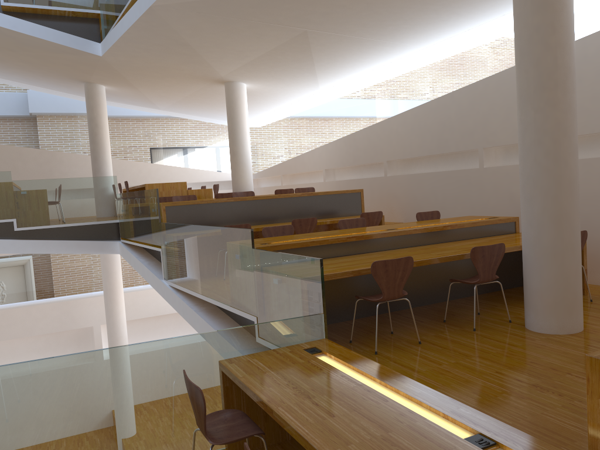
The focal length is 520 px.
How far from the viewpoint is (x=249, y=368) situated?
9.97 feet

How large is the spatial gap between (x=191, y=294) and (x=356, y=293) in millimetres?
2093

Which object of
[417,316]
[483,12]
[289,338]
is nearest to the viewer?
[289,338]

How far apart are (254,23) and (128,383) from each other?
5.11m

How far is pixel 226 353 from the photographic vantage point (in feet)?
10.9

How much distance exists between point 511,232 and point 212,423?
4.25 m

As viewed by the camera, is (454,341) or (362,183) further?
(362,183)

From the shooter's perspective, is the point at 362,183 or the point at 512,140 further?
the point at 362,183

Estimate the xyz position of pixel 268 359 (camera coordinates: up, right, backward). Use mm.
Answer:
(-822, -195, -3177)

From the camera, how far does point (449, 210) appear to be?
300 inches

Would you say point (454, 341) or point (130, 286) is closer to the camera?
point (454, 341)

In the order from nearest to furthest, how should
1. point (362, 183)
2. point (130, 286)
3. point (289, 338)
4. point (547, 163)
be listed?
1. point (289, 338)
2. point (547, 163)
3. point (362, 183)
4. point (130, 286)

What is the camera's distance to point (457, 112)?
24.0 feet

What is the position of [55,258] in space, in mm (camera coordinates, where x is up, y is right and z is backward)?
(-825, -6096, -12949)

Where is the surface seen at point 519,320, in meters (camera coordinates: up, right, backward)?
(-0.83, 1.89, -4.48)

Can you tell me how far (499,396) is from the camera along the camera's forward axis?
9.71 feet

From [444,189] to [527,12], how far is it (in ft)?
12.9

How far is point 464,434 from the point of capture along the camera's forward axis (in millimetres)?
2127

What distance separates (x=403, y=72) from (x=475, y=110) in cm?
188

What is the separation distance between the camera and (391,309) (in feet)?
16.7

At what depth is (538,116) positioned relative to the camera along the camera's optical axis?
3.96 metres

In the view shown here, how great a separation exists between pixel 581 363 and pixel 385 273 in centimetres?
140

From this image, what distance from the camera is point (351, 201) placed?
821cm
